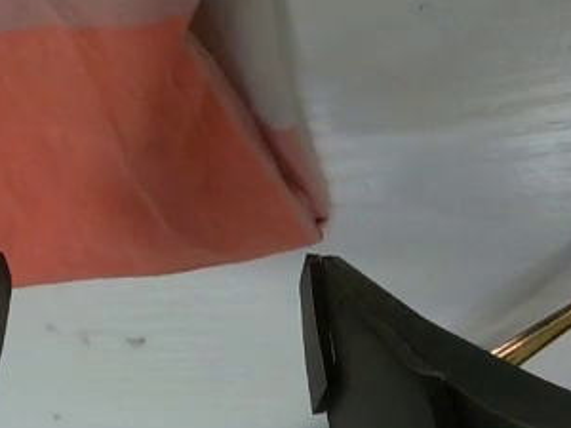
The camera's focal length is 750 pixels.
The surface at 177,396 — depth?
22.6 cm
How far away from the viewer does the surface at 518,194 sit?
17.9 cm
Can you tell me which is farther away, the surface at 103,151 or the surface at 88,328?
the surface at 88,328
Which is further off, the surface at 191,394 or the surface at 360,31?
the surface at 191,394
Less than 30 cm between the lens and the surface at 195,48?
yes
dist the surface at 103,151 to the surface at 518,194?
9.6 cm
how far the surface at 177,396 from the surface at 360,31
12.4 cm
